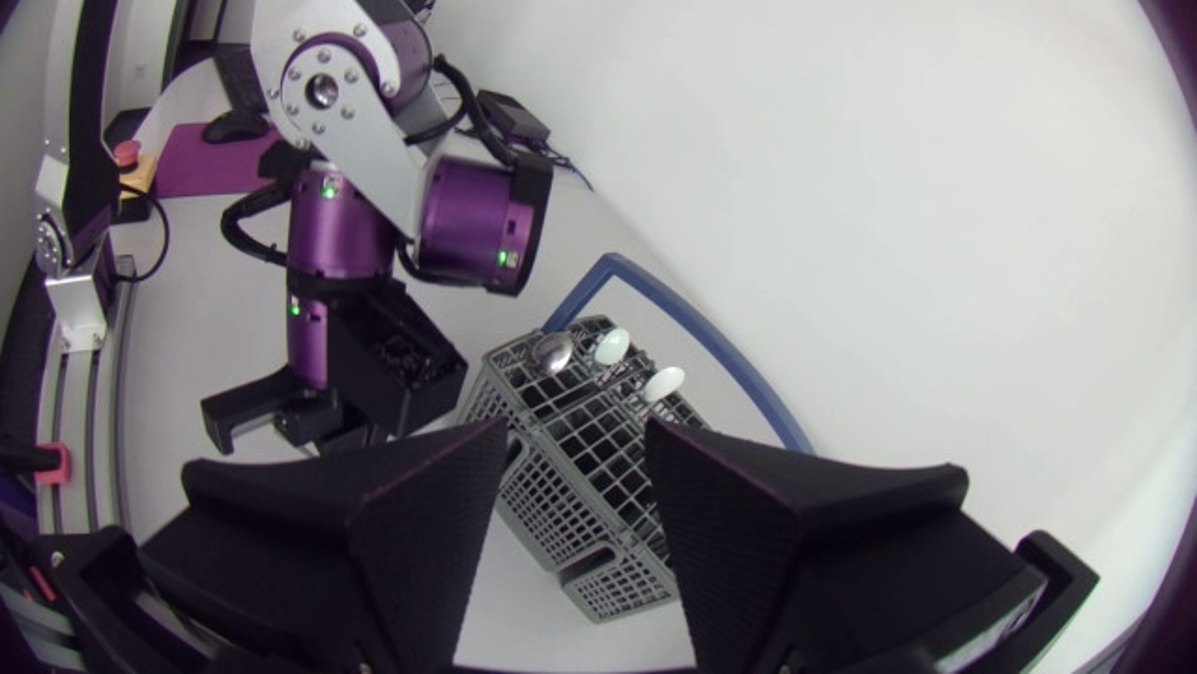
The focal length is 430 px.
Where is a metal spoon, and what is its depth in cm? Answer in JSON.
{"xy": [554, 347], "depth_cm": 28.7}
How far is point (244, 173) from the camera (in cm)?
44.0
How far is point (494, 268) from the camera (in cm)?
19.3
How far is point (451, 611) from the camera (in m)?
0.080
